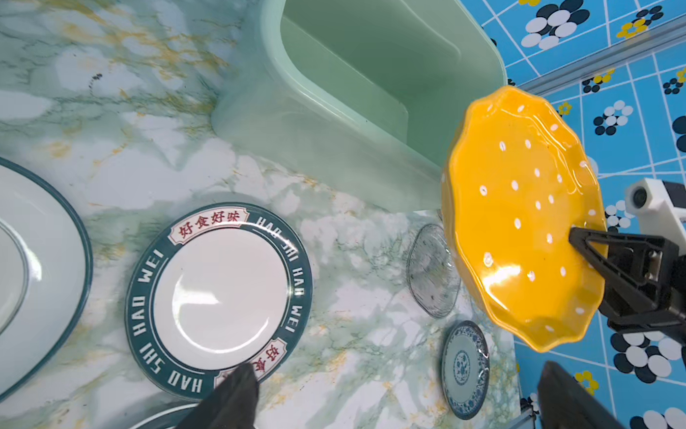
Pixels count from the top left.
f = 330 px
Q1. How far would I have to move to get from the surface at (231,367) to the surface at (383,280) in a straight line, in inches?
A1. 9.7

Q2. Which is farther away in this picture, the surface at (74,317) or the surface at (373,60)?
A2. surface at (373,60)

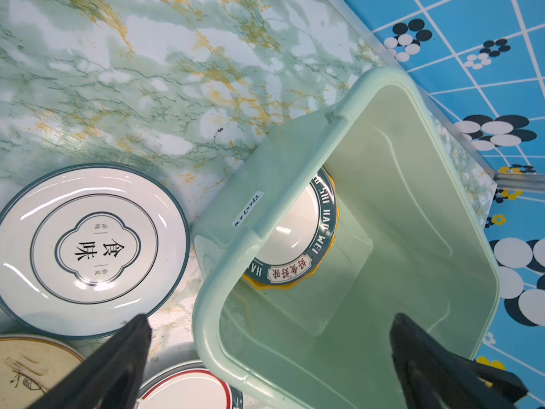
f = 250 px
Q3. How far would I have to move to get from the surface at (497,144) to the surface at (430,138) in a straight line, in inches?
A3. 23.3

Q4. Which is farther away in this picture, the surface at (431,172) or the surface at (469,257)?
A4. surface at (469,257)

